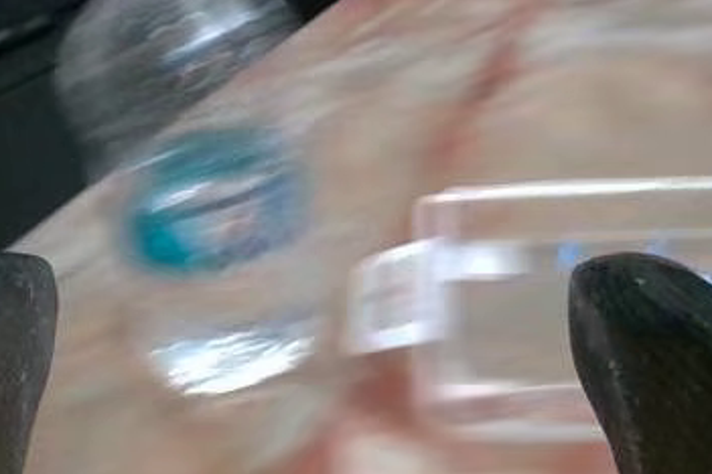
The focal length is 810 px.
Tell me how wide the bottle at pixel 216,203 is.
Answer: about 1.9 inches
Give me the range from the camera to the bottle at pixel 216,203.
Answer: about 7.9 inches
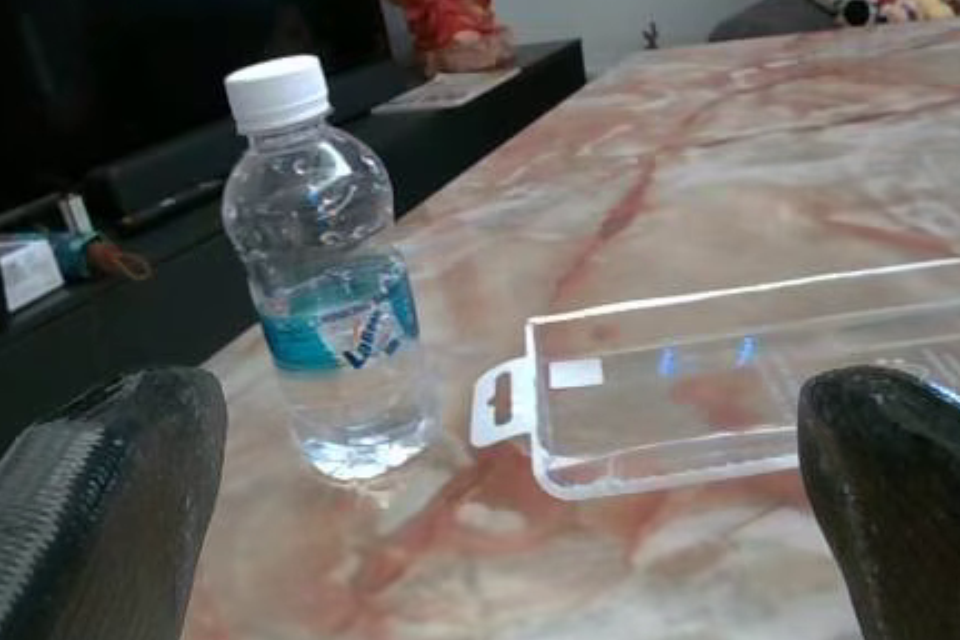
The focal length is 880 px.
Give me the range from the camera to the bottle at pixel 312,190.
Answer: about 10.2 inches
